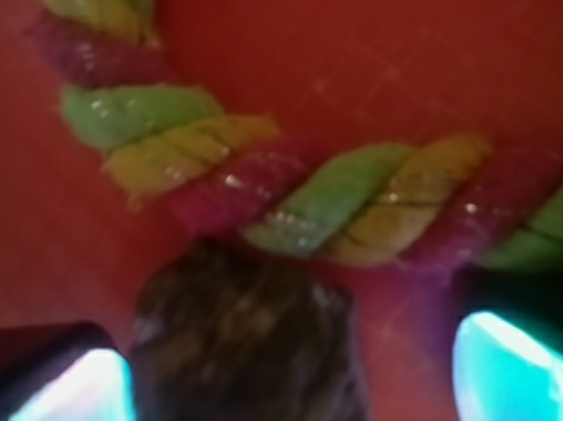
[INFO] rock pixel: (252,365)
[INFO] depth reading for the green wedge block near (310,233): No green wedge block in view.
